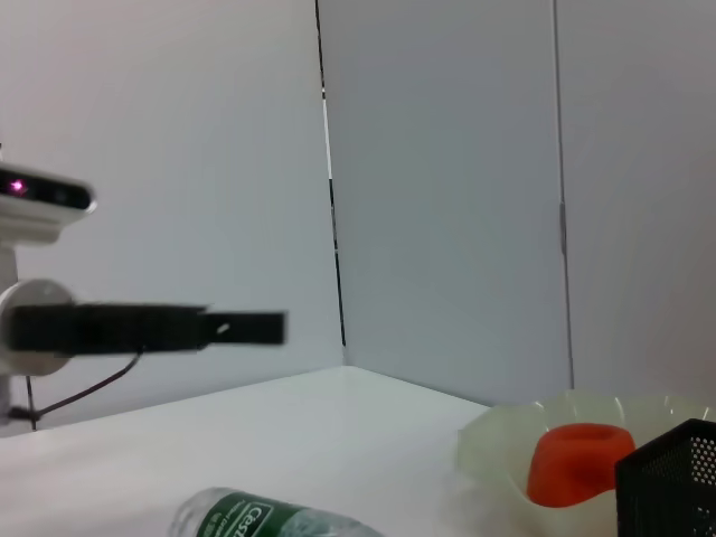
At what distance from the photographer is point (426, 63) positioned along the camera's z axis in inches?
29.76

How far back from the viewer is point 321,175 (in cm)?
94.6

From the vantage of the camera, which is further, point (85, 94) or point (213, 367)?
point (213, 367)

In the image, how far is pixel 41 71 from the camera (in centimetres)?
77.3

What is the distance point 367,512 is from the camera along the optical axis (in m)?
0.502

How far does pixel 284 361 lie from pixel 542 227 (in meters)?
0.437

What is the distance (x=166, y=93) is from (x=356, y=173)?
0.257m

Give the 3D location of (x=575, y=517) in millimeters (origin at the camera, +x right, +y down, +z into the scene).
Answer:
(112, 132, 366)

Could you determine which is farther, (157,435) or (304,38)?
(304,38)

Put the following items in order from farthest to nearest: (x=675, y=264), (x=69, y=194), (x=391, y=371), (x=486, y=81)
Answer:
(x=391, y=371) → (x=486, y=81) → (x=675, y=264) → (x=69, y=194)

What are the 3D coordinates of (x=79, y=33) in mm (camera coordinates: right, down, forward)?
(-330, -275, 790)

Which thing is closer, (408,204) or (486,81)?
(486,81)

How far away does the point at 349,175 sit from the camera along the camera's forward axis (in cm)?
91.5

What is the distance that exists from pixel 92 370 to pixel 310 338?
0.934 feet

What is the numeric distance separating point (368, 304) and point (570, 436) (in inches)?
19.21

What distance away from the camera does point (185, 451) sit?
0.665m

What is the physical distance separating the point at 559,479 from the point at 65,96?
67.6 centimetres

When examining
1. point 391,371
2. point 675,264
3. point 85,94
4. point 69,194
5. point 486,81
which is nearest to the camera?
point 69,194

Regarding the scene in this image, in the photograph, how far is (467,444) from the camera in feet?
1.562

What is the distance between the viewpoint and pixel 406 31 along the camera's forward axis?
2.559ft

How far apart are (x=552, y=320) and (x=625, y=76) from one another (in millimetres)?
229

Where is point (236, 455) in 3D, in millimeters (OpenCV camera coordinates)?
(-121, 175, 641)

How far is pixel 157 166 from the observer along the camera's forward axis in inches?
33.09
